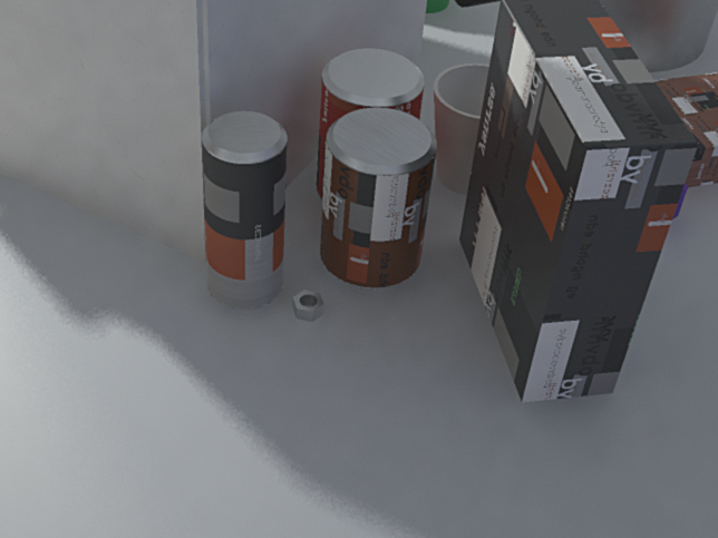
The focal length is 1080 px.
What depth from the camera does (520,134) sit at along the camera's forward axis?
0.666 m

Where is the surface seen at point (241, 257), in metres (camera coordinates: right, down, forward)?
(-0.077, -0.007, 0.710)

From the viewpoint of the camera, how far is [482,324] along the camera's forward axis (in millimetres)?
754

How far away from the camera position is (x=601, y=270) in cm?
63.1

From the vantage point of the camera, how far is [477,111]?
87.2 centimetres

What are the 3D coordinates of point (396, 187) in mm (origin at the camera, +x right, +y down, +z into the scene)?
(24, -53, 707)

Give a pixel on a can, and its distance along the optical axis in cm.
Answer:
(244, 208), 68.2 cm

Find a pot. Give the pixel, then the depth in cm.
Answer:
[632,2], 96.5 cm

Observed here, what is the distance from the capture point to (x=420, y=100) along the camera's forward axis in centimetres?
78.0

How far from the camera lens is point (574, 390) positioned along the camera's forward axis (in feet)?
2.310

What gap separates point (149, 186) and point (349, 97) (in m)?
0.153

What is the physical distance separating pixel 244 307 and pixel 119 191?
131mm

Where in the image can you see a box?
(569, 193)

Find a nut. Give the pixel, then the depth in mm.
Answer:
(308, 300), 753 mm

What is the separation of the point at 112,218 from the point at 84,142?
0.066m

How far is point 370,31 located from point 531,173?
0.944 feet

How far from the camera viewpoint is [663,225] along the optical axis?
2.018ft

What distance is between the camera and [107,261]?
2.542ft
